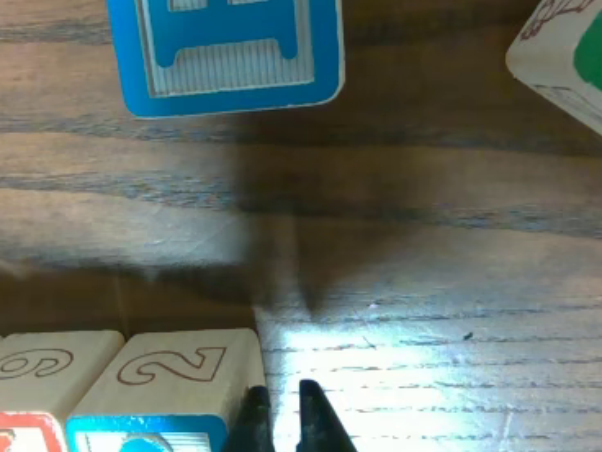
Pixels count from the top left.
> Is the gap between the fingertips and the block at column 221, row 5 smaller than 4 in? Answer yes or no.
Yes.
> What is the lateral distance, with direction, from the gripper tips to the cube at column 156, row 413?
Left: 1.9 cm.
